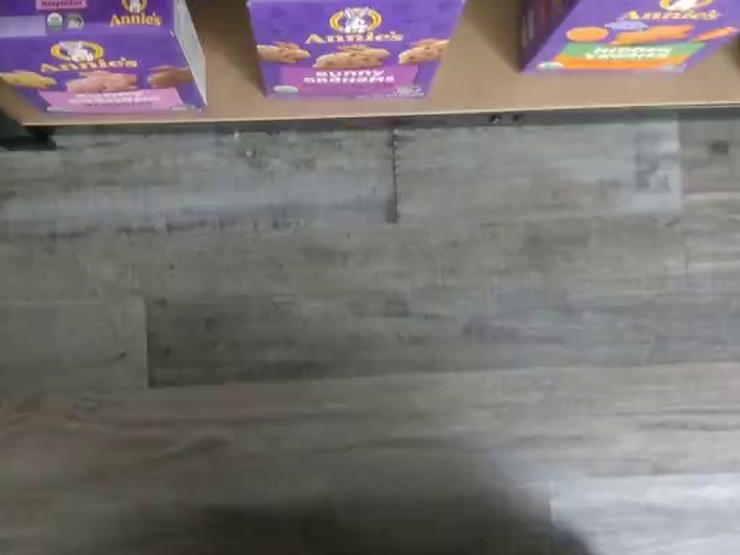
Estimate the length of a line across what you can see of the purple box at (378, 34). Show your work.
Actual size ≈ 13.7 cm
Endpoints: (254, 34), (452, 34)
Apparent size = 452 - 254 = 198 px
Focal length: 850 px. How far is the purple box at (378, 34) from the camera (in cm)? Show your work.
Depth = focal length · actual size / apparent size = 850 · 13.7 / 198 = 58.8 cm
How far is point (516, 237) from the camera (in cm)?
79.6
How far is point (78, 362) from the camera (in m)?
0.797
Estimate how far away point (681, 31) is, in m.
0.626
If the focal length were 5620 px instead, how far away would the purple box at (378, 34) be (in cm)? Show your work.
Depth = focal length · actual size / apparent size = 5620 · 13.7 / 198 = 388.9 cm
